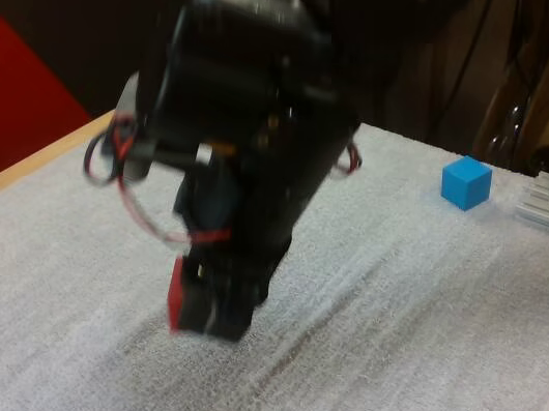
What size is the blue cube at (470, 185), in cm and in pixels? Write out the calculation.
Actual size ≈ 6.4 cm
Edges: (444, 167), (488, 197)
Apparent size = √((488 − 444)² + (197 − 167)²) = 53 px
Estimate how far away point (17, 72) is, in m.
1.051
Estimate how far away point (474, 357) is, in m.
0.564
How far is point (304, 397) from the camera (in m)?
0.538
